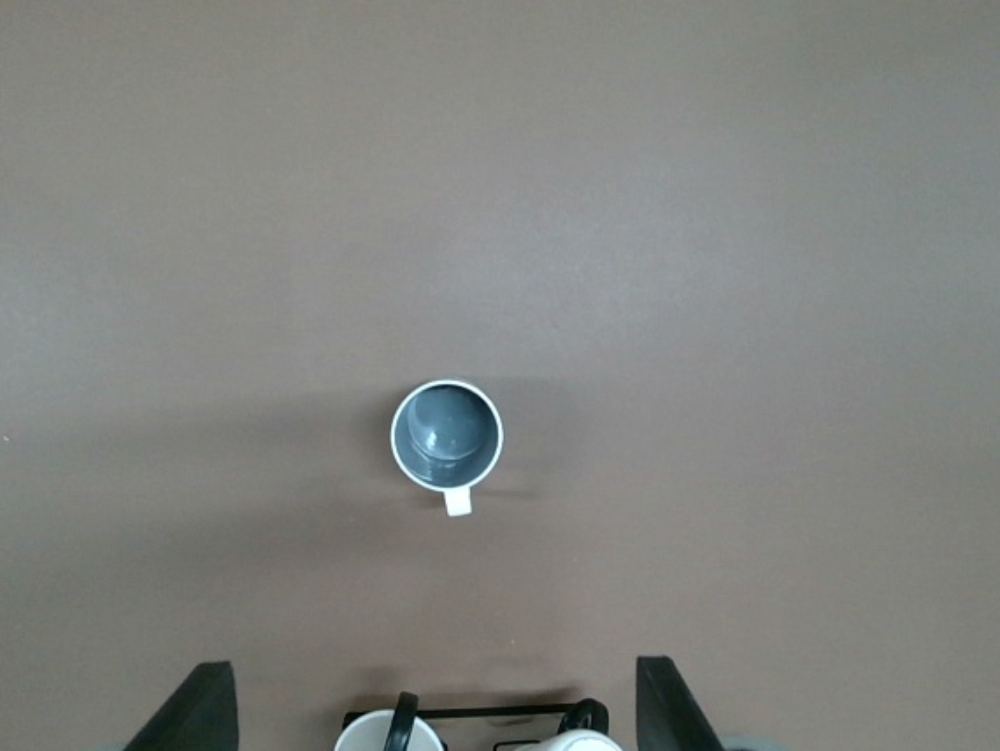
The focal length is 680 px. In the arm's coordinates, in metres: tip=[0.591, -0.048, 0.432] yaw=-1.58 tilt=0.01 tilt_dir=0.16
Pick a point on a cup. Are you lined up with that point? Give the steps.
Cup: at (448, 430)
Where the gripper would land: (465, 436)
Offset right in the picture ≈ -0.015 m
Offset up in the picture ≈ 0.005 m
Picture right, in the arm's axes = (cos(yaw), sin(yaw)) = (cos(-1.58), sin(-1.58)) = (-0.009, -1.000)
Picture up, in the arm's axes = (-sin(yaw), cos(yaw)) = (1.000, -0.009)
Move = offset right × picture right + offset up × picture up = -0.015 × (-0.009, -1.000) + 0.005 × (1.000, -0.009) = (0.005, 0.015) m
New position = tip + move = (0.591, -0.048) + (0.005, 0.015) = (0.596, -0.033) m
Length of the move = √(0.005² + 0.015²) = 0.016 m
Lined up (within 0.02 m)? 0.016 < 0.02, so yes
